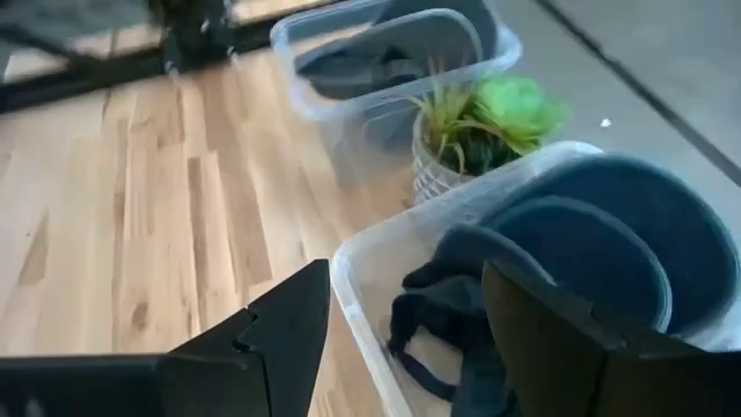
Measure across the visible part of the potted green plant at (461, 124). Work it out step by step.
Real span ~ 13.4 cm
Endpoints: (412, 147), (541, 89)
Span in the image = sqrt((541 - 412)**2 + (147 - 89)**2) = 141 px
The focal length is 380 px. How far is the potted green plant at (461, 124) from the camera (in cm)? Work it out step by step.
Distance from the camera = focal length * real span / span in the image = 380 * 13.4 / 141 = 36.1 cm
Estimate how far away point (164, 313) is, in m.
0.42
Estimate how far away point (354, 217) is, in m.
0.48
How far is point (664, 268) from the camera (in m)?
0.26
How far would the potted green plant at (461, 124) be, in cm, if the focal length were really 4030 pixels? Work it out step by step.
Distance from the camera = focal length * real span / span in the image = 4030 * 13.4 / 141 = 383.0 cm
